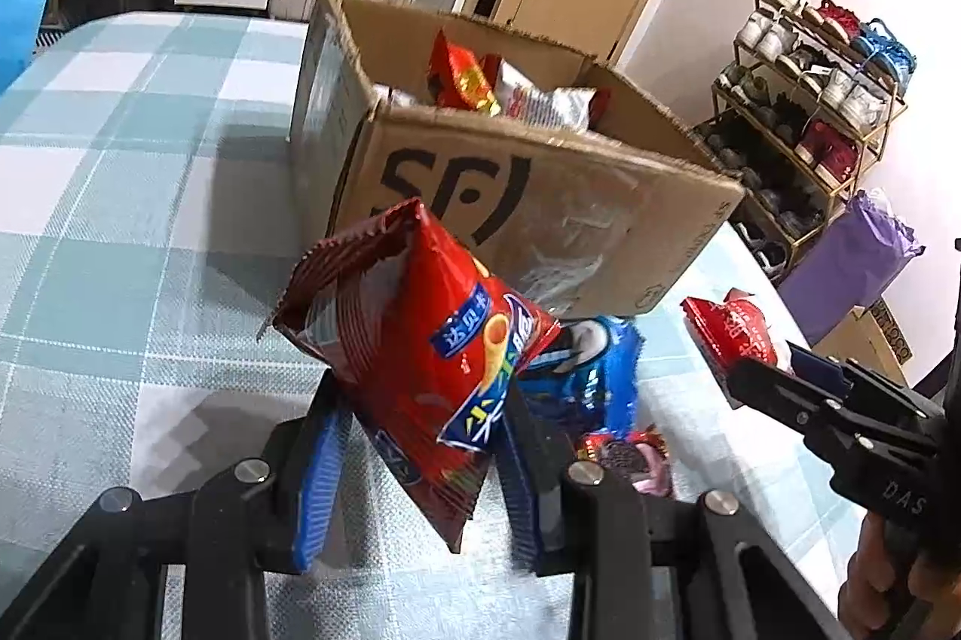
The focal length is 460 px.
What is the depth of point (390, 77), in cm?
32.0
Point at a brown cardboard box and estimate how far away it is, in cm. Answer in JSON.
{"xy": [590, 225], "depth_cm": 21.9}
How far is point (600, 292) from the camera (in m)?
0.27
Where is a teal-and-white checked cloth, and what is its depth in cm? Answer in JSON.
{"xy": [62, 310], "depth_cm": 18.9}
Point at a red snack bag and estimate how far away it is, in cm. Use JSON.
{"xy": [423, 337], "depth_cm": 9.5}
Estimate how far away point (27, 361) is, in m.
0.16
